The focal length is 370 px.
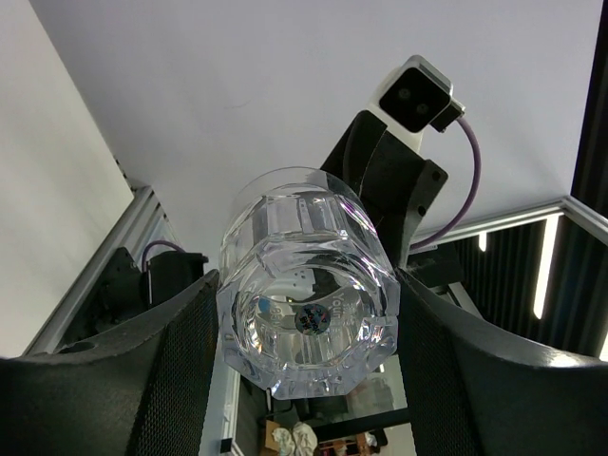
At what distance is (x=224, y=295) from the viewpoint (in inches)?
5.04

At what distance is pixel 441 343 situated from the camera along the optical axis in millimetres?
90

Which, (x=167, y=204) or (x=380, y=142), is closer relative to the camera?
(x=380, y=142)

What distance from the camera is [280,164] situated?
0.776 m

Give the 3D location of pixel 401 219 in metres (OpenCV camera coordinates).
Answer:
(0.059, -0.006, 0.241)

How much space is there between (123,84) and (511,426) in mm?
764

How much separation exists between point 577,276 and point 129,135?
3.296 m

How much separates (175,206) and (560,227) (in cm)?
315.0

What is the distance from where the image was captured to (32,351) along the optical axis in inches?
15.53

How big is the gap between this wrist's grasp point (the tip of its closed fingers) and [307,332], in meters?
0.022

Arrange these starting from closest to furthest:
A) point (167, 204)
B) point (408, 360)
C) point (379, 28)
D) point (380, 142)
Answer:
point (408, 360)
point (380, 142)
point (379, 28)
point (167, 204)

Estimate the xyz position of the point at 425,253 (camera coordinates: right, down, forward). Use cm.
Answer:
(31.0, 6.3, 99.8)

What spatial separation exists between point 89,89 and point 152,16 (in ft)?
0.574

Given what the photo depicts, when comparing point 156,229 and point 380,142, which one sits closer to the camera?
point 380,142

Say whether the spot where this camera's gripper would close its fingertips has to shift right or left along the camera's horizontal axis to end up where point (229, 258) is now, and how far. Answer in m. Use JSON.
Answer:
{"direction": "left", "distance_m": 0.028}

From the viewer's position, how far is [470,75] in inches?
27.65

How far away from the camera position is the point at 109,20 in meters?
0.610

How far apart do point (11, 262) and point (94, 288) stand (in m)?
0.122

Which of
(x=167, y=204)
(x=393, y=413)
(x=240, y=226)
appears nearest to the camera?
(x=240, y=226)

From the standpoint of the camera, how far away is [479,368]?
0.229ft

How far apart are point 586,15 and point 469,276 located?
13.632ft

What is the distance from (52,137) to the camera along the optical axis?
1.672ft

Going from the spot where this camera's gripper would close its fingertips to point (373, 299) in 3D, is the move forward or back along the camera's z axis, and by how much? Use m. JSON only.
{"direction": "back", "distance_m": 0.019}

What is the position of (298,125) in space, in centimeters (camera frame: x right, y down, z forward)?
(-2.1, -20.4, 73.3)

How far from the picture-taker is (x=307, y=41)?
651mm

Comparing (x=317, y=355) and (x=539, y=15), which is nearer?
(x=317, y=355)

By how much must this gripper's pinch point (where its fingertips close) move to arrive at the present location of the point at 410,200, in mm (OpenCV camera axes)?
(70, -38, 104)
